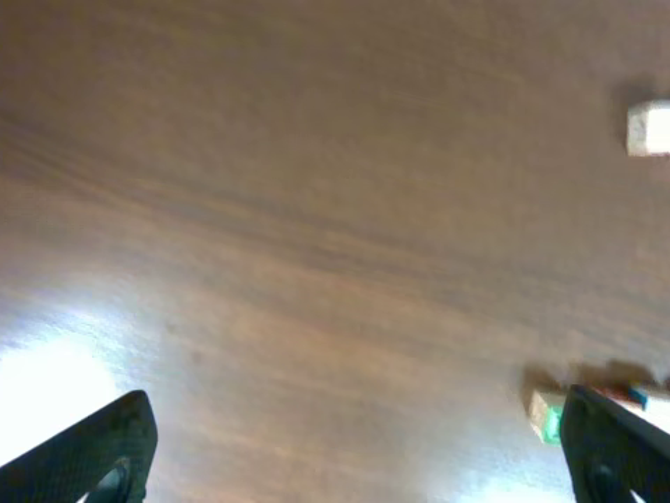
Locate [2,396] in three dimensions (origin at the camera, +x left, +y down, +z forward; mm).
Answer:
(294, 128, 416)

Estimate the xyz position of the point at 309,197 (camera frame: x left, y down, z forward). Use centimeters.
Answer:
(2.0, -4.4, 37.3)

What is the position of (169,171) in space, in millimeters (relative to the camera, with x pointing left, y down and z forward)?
(135, -66, 382)

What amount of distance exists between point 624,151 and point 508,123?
0.10 m

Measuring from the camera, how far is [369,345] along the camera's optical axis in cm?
38.1

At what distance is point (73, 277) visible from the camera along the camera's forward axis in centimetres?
39.8

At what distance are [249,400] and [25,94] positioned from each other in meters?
0.32

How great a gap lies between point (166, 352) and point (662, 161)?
0.44 metres

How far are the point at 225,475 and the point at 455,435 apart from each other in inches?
8.09

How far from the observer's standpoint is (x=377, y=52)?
0.36 meters

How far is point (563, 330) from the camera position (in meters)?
0.36

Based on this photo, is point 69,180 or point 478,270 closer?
point 478,270

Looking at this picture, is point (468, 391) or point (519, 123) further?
point (468, 391)

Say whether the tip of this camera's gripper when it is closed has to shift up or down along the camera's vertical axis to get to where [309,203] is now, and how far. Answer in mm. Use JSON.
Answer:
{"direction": "up", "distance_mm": 73}

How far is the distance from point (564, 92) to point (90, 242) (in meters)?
0.41

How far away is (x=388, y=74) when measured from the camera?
0.36 m

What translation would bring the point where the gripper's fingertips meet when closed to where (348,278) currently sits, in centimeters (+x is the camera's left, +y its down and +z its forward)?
(-0.7, -1.1, 28.2)

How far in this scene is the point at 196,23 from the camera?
1.207 ft

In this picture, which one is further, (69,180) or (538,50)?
(69,180)

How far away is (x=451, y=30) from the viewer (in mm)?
350

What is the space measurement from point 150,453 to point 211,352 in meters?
0.31

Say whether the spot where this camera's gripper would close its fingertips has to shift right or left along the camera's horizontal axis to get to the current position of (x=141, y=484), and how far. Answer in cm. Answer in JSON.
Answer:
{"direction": "left", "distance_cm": 4.4}

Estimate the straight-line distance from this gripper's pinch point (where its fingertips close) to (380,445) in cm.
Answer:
32.4

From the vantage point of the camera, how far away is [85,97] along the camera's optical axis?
0.38 metres

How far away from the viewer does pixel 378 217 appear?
36.9 cm
